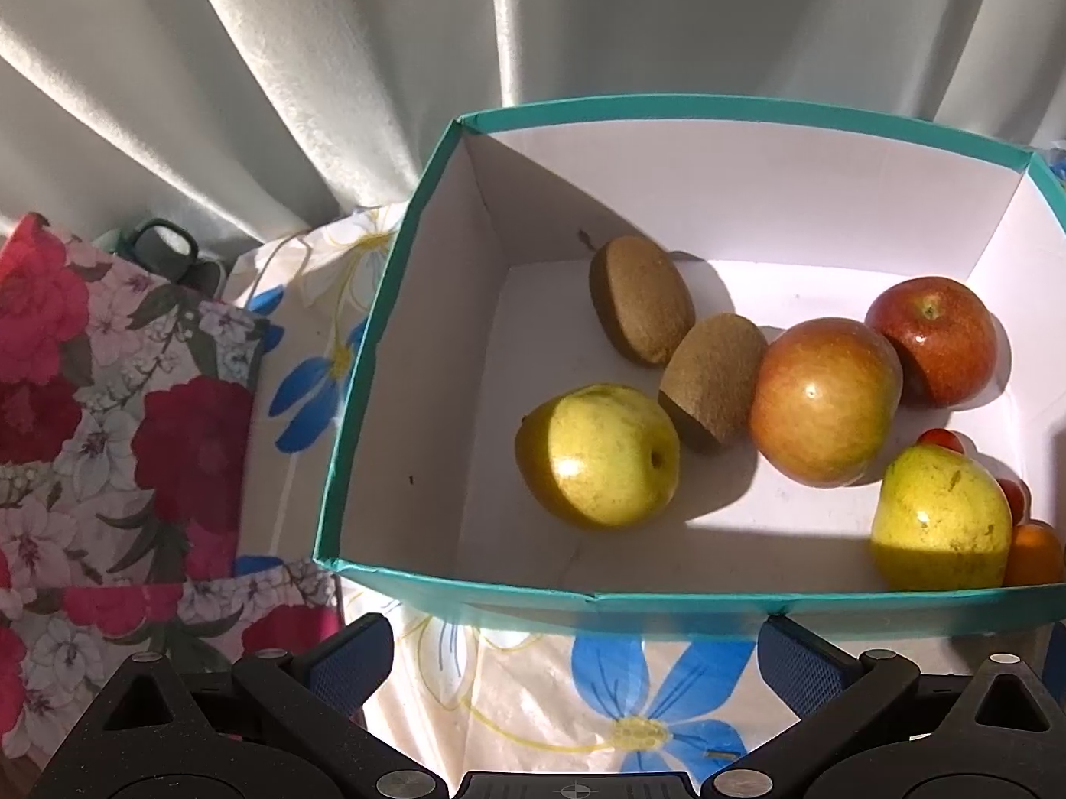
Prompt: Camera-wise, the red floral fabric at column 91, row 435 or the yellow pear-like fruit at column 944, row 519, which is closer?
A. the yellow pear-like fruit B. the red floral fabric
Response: A. the yellow pear-like fruit

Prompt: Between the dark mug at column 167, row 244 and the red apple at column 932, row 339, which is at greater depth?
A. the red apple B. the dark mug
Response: B. the dark mug

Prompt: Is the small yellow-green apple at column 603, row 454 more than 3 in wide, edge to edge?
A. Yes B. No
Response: B. No

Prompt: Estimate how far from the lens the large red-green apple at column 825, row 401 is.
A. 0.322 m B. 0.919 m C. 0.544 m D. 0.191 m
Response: D. 0.191 m

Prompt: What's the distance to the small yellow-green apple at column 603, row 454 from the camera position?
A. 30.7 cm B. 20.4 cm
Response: B. 20.4 cm

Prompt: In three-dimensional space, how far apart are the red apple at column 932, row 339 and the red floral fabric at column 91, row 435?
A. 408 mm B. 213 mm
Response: A. 408 mm

